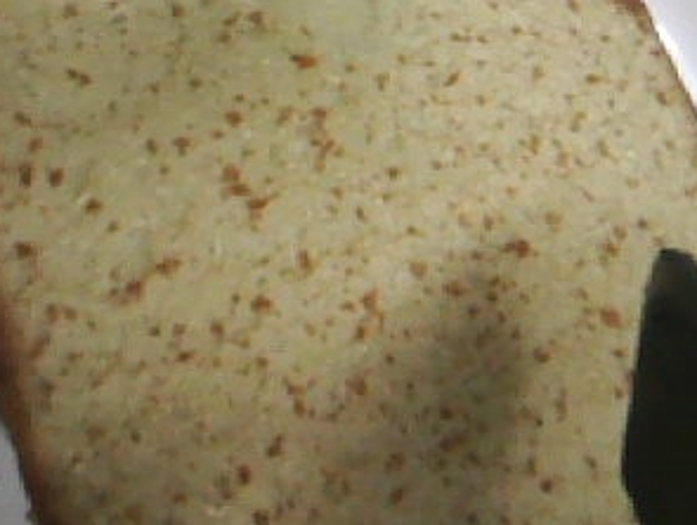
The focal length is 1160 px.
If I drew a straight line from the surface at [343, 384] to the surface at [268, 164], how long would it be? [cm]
approx. 3.2 cm
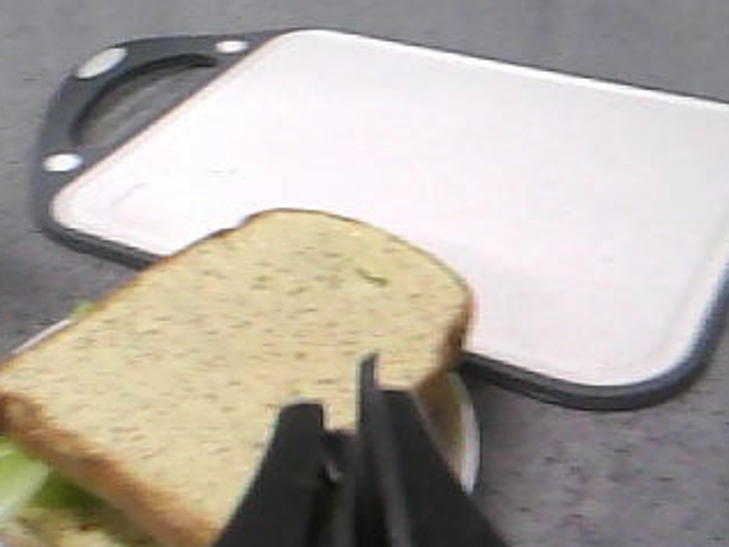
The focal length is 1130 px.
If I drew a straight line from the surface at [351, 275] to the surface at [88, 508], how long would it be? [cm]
approx. 11.4 cm
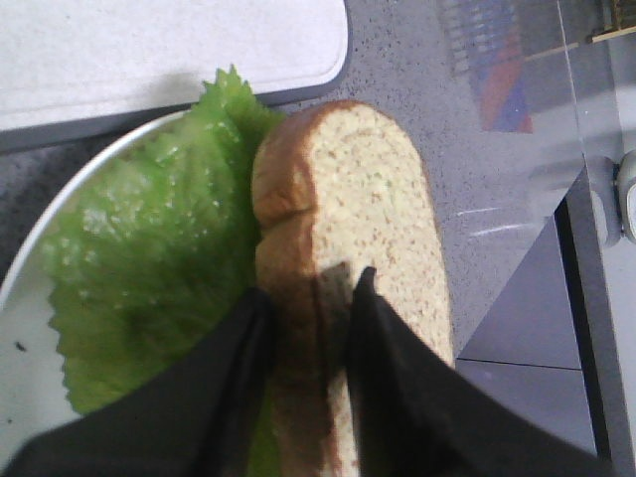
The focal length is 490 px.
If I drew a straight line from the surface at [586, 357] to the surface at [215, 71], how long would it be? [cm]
approx. 100.6 cm
